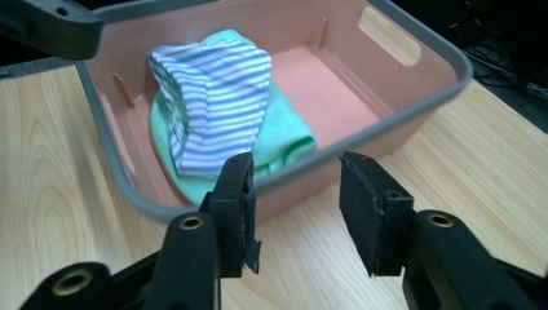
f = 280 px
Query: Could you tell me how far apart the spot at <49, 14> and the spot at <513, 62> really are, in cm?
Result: 183.4
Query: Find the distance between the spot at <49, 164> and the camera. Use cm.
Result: 23.7
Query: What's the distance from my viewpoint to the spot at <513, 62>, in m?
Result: 1.367
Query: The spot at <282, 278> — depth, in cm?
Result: 20.3
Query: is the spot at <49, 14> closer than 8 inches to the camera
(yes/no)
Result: yes
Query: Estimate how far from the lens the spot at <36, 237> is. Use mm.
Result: 204
